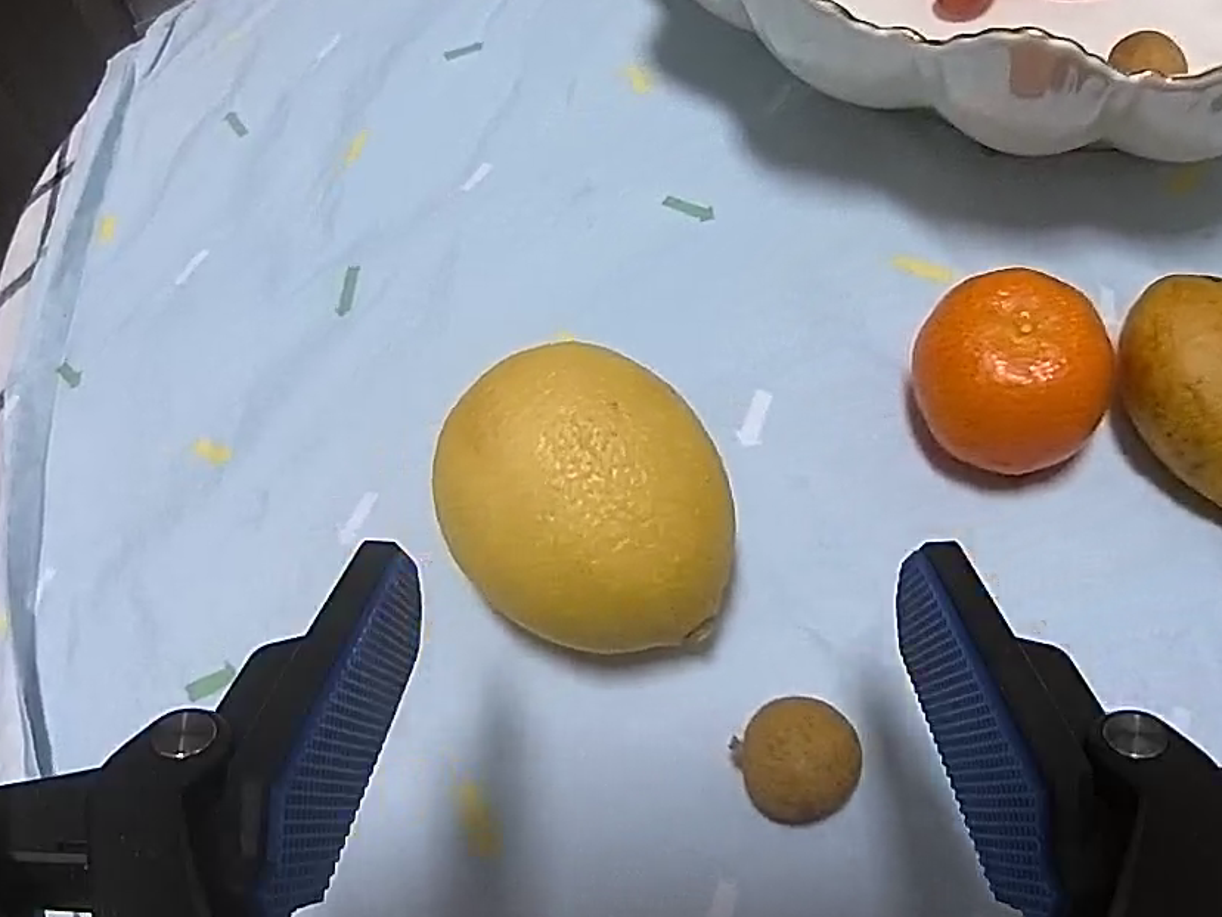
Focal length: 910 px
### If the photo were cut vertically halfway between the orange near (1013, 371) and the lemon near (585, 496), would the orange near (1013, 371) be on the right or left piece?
right

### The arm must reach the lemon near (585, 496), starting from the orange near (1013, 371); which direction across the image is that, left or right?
left

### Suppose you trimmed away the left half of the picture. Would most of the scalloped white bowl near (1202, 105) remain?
yes

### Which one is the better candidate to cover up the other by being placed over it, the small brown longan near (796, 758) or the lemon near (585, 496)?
the lemon

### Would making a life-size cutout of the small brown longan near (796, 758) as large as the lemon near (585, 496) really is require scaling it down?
no

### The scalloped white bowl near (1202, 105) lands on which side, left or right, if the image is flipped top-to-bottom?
right

